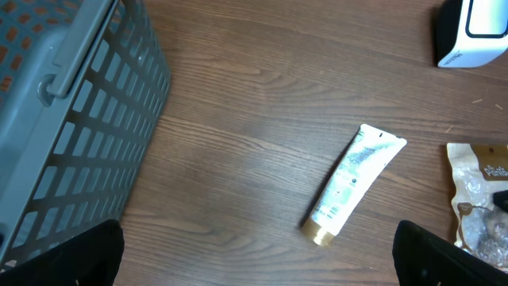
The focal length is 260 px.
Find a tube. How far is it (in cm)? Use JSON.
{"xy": [375, 147], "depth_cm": 41.2}
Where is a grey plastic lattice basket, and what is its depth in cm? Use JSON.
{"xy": [85, 70], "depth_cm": 18.9}
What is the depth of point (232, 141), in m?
0.443
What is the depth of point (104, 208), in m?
0.332
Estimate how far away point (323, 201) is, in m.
0.393
